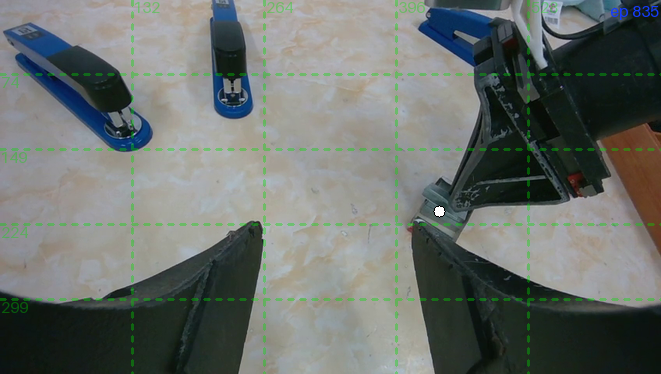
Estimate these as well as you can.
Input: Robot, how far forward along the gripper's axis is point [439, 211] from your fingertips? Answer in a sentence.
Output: Depth-wise, along the approach, point [439, 211] lies in front of the fingers by 94 mm.
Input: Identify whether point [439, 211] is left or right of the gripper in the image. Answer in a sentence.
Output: Horizontally, point [439, 211] is offset from the gripper to the right.
